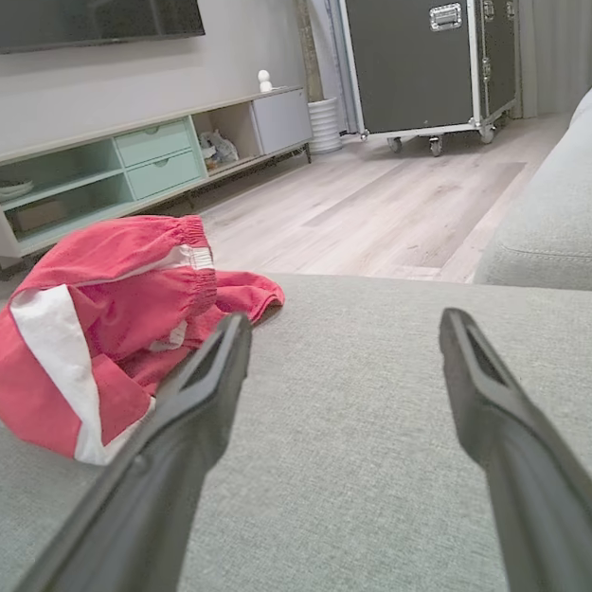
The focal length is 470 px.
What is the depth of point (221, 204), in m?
2.521
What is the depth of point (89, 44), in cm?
211.7
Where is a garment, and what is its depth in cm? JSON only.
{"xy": [121, 301], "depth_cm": 33.9}
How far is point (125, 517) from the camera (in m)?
0.067
